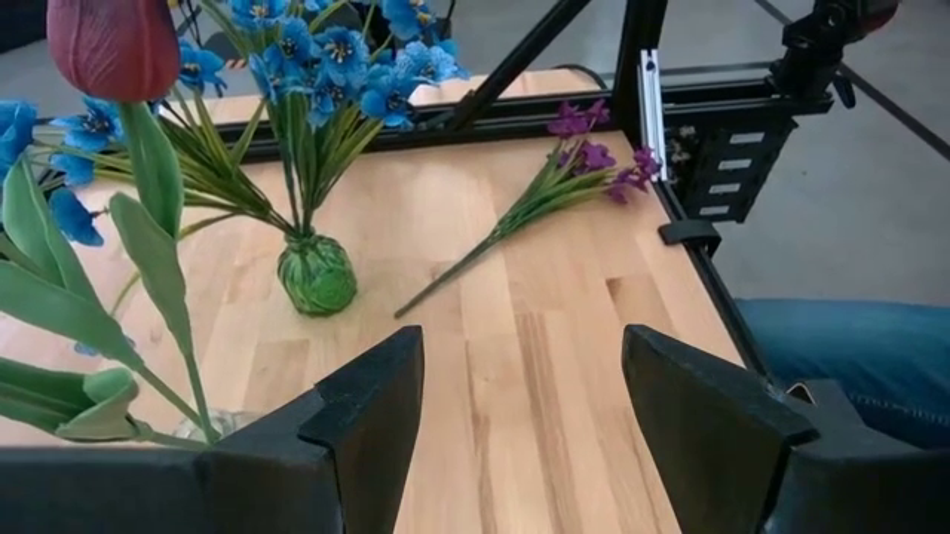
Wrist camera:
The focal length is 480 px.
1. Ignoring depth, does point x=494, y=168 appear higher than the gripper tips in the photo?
Yes.
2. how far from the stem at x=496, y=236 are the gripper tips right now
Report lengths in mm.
400 mm.
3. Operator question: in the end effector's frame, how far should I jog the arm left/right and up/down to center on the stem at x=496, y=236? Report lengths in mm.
7 mm to the right / 82 mm down.
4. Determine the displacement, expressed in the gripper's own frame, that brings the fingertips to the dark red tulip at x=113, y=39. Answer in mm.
118 mm to the left / 72 mm up / 59 mm forward.
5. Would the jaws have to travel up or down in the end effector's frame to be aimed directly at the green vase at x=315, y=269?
Down.
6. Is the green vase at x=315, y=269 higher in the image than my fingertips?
Yes.
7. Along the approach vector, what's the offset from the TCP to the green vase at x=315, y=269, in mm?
300 mm.
